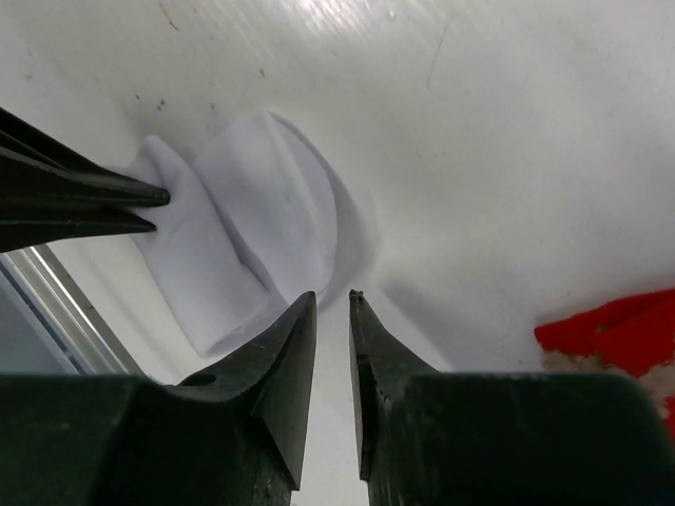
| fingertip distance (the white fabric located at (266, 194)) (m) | 0.057 |
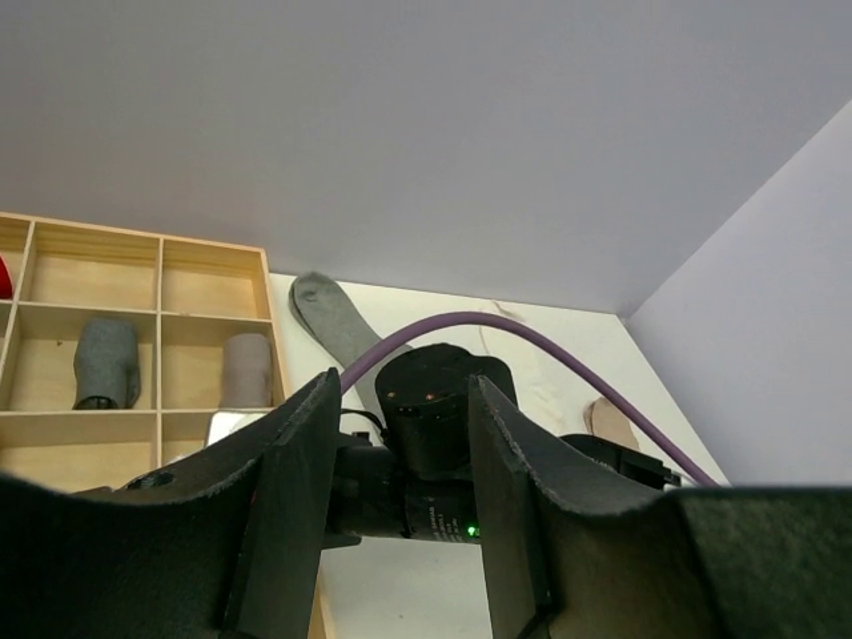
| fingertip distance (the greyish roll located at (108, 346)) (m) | 0.397 |
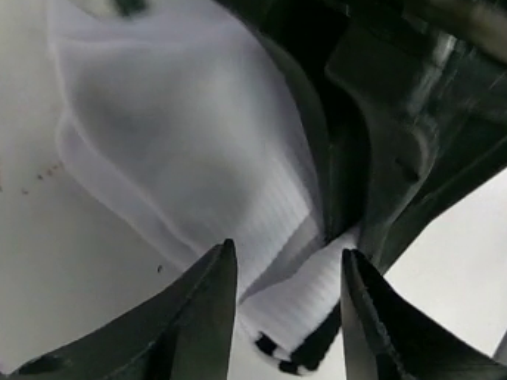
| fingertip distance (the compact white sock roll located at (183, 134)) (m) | 0.062 |
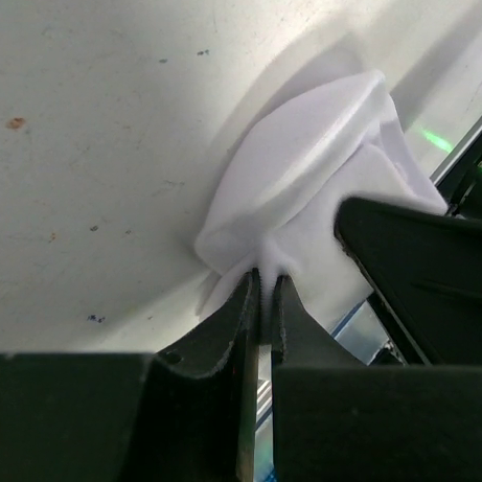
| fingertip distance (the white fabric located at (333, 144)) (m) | 0.054 |
